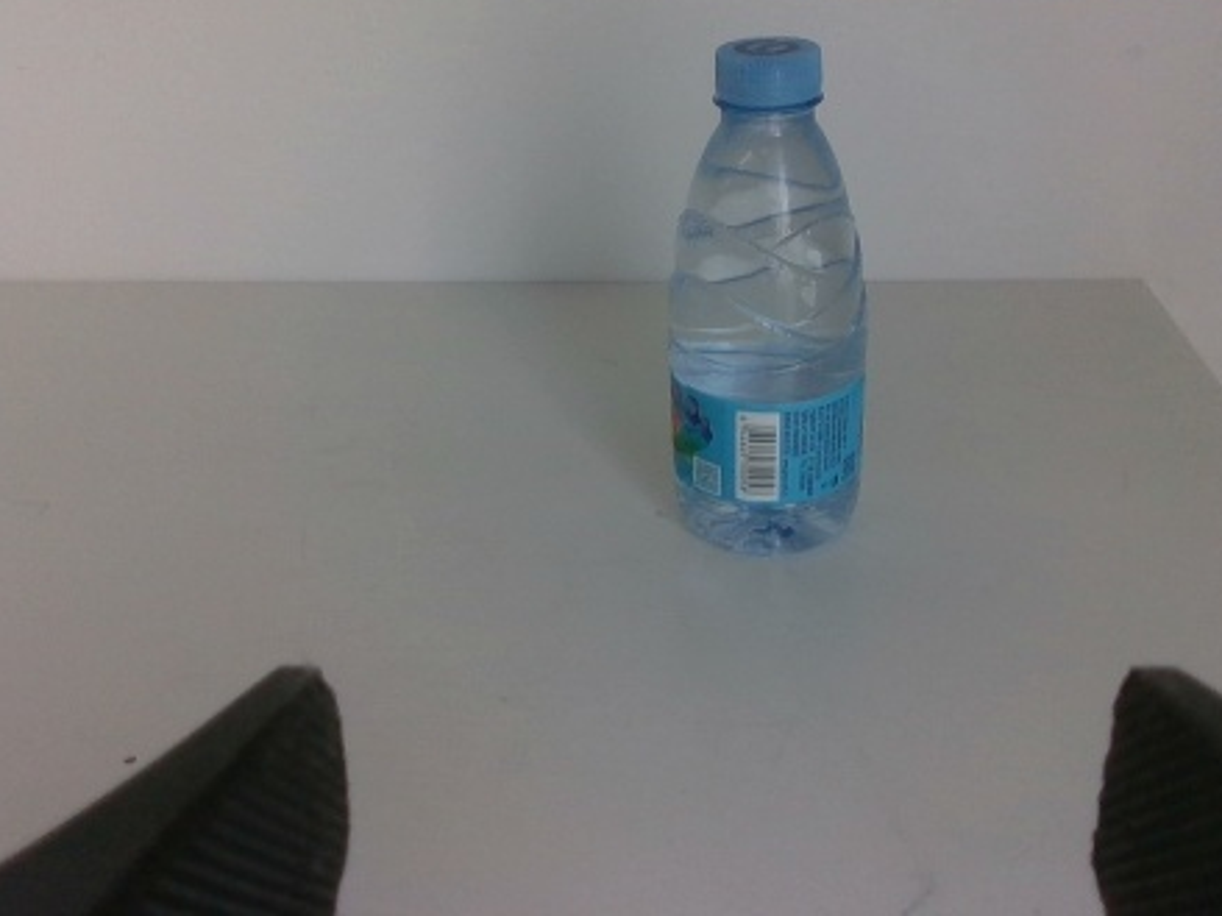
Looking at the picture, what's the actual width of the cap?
1.2 inches, roughly.
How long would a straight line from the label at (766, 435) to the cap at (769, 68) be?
Just about 4.3 inches.
